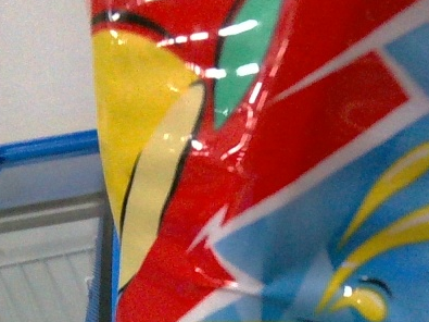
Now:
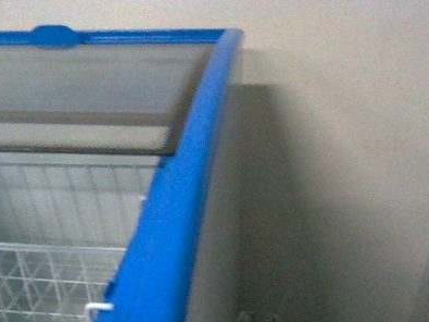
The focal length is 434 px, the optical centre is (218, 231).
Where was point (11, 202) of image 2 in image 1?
out of view
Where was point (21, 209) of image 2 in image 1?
out of view
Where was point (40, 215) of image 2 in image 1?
out of view
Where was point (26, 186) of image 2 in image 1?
out of view
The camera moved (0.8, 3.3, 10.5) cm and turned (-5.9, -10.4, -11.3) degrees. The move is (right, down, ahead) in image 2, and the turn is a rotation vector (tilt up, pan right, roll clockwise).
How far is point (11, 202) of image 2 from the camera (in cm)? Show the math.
Match in image 1: out of view, so can't triangulate
Depth by eye: about 76.0 cm
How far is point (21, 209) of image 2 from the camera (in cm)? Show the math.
Match in image 1: out of view, so can't triangulate
Depth by eye: about 76.5 cm
